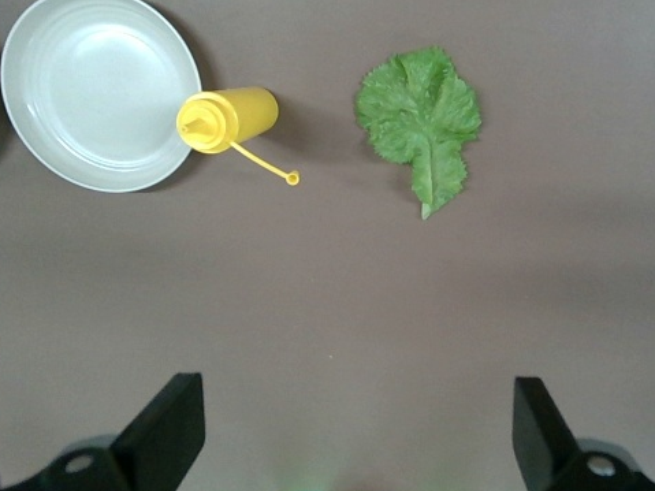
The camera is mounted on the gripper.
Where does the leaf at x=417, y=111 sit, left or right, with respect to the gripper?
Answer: right
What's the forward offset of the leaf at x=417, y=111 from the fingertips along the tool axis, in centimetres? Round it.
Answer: 37
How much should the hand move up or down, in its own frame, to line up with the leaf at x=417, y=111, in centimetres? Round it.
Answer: 10 up
